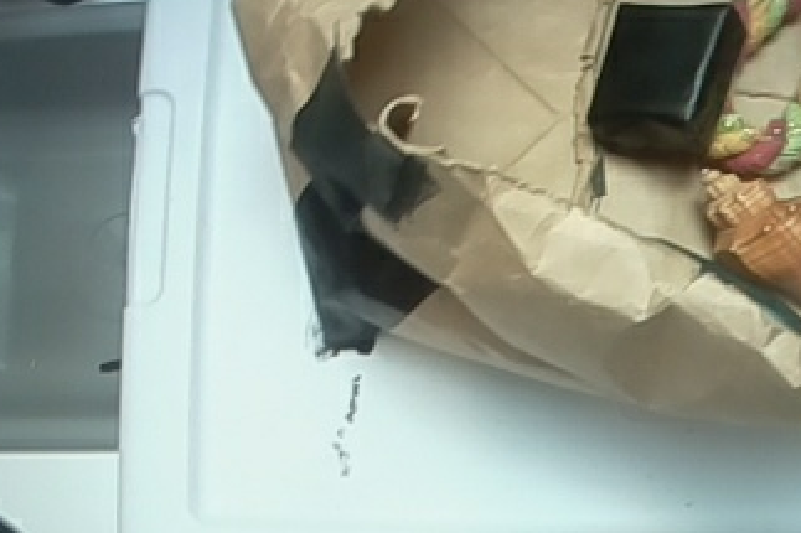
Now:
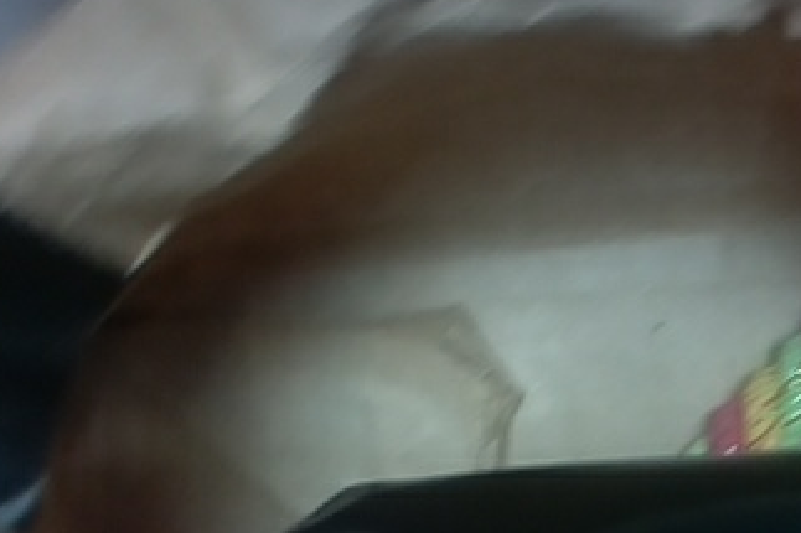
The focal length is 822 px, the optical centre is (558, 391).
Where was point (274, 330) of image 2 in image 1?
out of view
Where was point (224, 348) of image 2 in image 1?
out of view
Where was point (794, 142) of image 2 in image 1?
out of view
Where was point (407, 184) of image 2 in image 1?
out of view
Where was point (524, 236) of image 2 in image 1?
out of view
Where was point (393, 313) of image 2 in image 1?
out of view
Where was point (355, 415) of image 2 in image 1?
out of view
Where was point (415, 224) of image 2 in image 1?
out of view
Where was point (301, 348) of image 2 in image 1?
out of view
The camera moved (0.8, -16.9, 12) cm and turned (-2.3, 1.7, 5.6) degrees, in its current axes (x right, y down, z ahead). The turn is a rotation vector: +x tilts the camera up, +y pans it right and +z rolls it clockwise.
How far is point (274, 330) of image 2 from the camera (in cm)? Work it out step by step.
Match in image 1: out of view, so can't triangulate
Estimated depth ≈ 18.2 cm
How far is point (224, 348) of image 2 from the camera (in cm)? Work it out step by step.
Match in image 1: out of view, so can't triangulate
Estimated depth ≈ 18.2 cm
